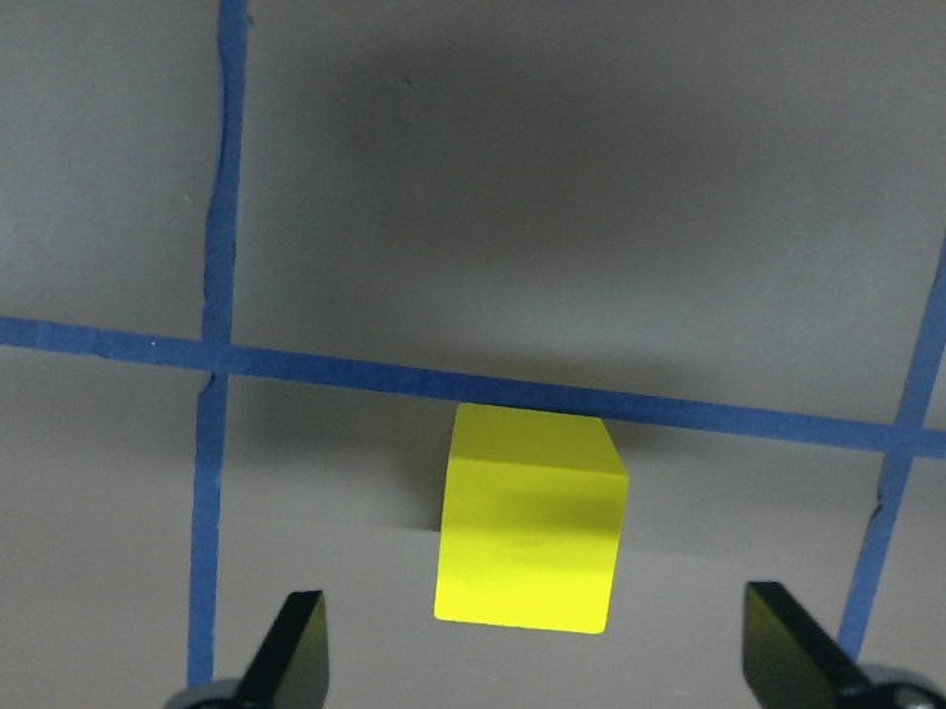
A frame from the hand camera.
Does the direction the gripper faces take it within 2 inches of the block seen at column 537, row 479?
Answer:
yes
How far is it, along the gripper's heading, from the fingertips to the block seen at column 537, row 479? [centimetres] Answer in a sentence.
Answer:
Measured along the approach axis, the fingertips are short of the block seen at column 537, row 479 by 2.8 centimetres.
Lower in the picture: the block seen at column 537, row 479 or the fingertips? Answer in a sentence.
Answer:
In the picture, the fingertips appear lower than the block seen at column 537, row 479.
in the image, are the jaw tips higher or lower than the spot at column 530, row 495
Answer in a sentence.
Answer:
The jaw tips are lower in the image.
